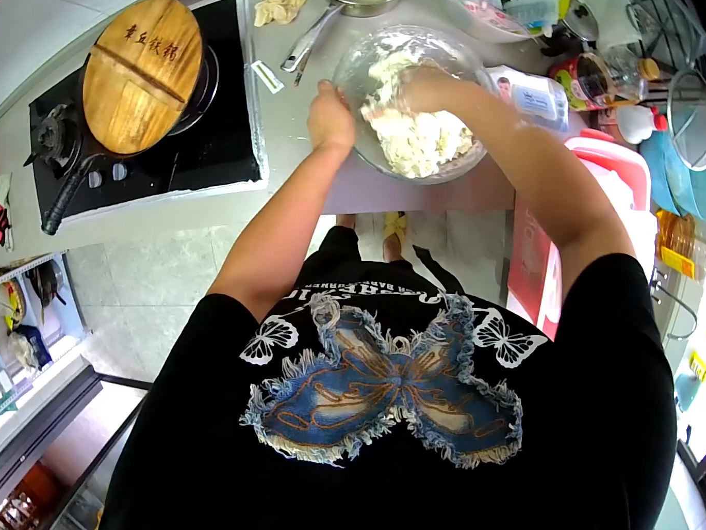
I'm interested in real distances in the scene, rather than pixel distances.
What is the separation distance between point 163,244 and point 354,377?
1625mm

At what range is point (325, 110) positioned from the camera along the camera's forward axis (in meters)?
0.41

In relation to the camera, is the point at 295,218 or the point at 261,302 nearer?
the point at 261,302

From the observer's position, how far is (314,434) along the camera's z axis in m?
0.17

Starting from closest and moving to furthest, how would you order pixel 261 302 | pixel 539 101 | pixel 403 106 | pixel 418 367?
pixel 418 367, pixel 261 302, pixel 403 106, pixel 539 101

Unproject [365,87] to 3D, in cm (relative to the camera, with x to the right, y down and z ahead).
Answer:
(3.3, -32.5, 51.5)

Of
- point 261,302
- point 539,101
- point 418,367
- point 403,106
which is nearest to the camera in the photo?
point 418,367

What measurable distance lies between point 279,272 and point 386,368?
0.631 feet

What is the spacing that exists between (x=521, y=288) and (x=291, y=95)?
0.58m

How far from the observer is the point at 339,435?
0.17m

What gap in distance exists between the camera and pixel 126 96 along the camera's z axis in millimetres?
399

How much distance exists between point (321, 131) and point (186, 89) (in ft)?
0.77

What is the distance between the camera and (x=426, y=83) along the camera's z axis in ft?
1.09

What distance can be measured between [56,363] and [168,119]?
1931 millimetres

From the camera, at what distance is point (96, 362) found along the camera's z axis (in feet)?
5.56

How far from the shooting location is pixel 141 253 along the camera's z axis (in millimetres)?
1477

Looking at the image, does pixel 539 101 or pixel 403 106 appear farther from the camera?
pixel 539 101

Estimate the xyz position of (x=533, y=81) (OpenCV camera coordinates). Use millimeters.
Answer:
(360, -348, 460)

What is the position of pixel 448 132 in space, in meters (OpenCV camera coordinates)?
(0.148, -0.198, 0.435)

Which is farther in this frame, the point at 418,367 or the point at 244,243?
the point at 244,243

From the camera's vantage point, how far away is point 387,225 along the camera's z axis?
135.3 centimetres

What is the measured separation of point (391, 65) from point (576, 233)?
0.35 m

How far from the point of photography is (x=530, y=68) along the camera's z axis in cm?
48.2
